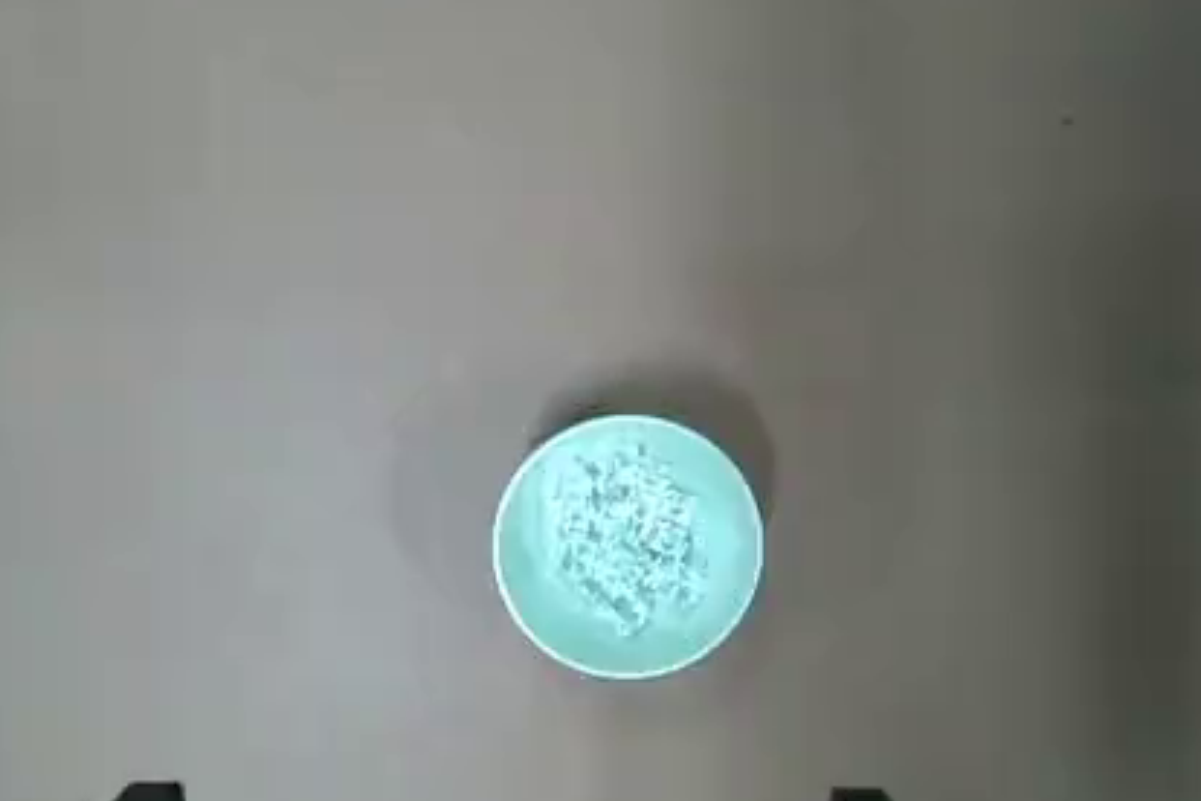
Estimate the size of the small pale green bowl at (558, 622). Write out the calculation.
True span: about 13.6 cm
Opposite edges: (494, 547), (761, 547)
Apparent span = 761 - 494 = 267 px
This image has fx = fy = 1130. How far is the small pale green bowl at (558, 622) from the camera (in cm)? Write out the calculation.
Depth = focal length * true span / apparent span = 1130 * 13.6 / 267 = 57.6 cm
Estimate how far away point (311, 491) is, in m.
0.613
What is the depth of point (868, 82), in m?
0.584
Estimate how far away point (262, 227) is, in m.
0.595
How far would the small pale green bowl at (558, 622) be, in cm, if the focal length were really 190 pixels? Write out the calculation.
Depth = focal length * true span / apparent span = 190 * 13.6 / 267 = 9.7 cm
